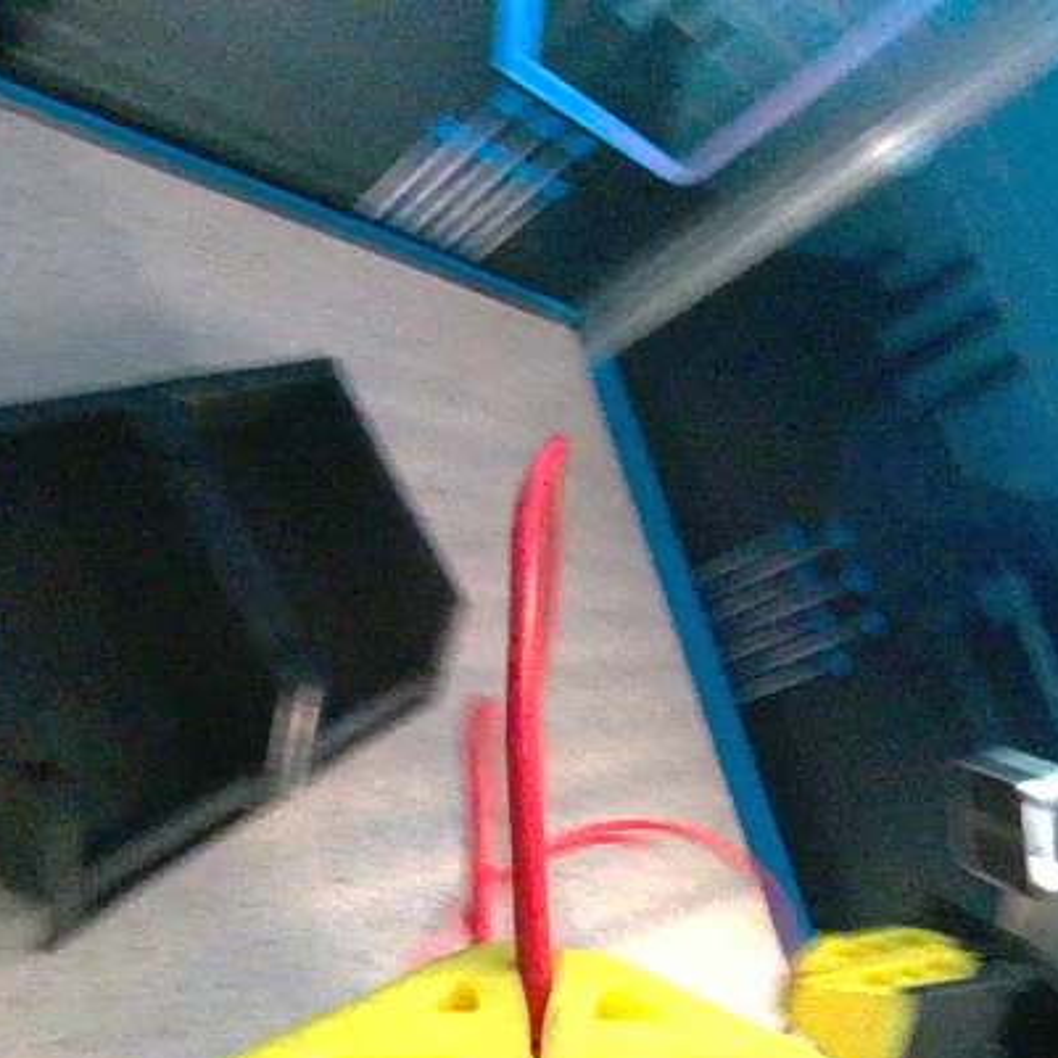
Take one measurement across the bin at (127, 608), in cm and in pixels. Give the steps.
Physical span ~ 18.1 cm
Edge pixels: (28, 405), (259, 805)
Span in the image = sqrt((259 - 28)**2 + (805 - 405)**2) = 462 px
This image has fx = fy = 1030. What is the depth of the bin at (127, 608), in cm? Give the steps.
Distance from the camera = focal length * physical span / span in the image = 1030 * 18.1 / 462 = 40.4 cm
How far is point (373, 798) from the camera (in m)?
0.53
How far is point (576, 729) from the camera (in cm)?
68.3
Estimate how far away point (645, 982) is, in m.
0.08
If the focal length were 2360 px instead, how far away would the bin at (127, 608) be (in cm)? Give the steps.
Distance from the camera = focal length * physical span / span in the image = 2360 * 18.1 / 462 = 92.5 cm
